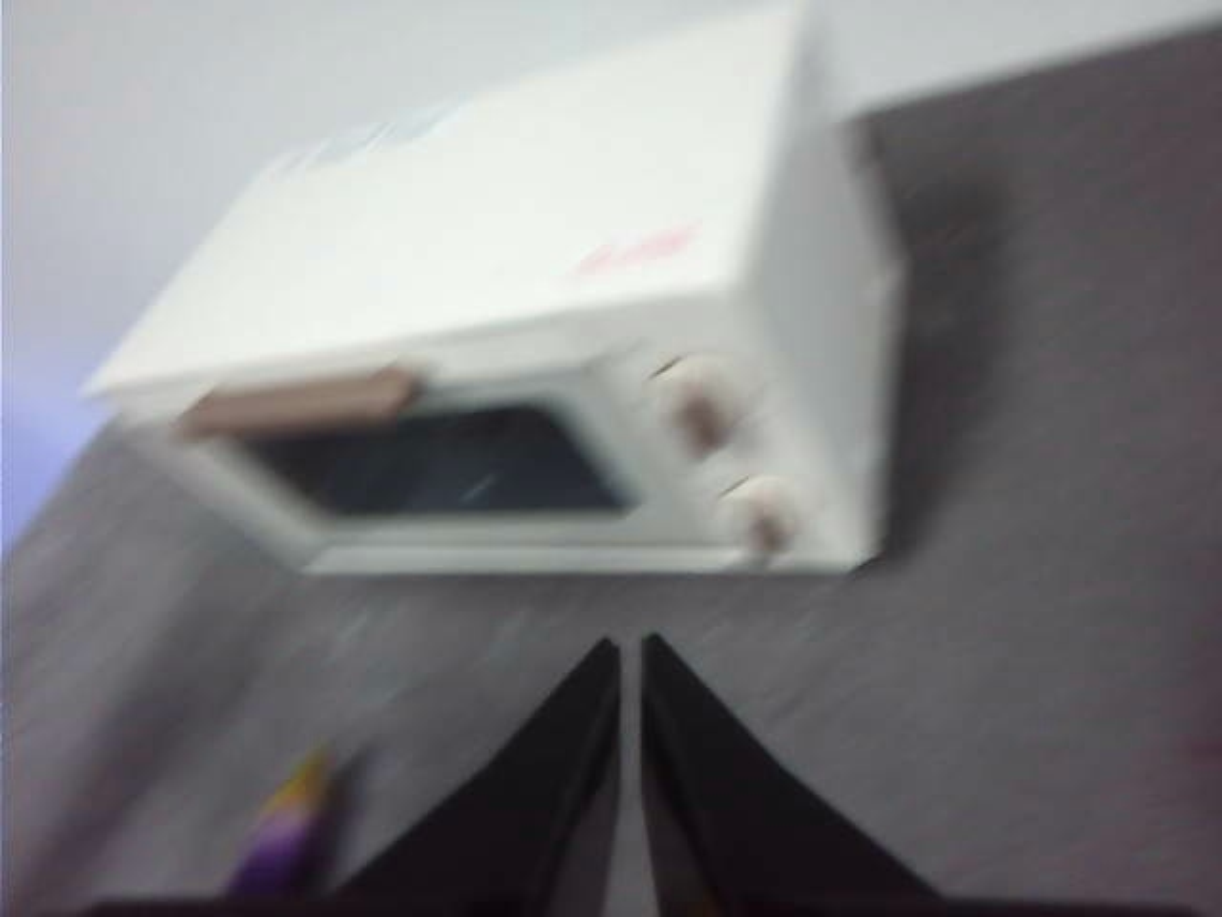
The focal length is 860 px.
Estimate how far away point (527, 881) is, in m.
0.07
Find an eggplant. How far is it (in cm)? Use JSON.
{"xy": [289, 841], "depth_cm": 43.7}
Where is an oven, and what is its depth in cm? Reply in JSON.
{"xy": [537, 365], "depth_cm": 33.3}
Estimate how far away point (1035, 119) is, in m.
0.60
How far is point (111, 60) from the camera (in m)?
0.77
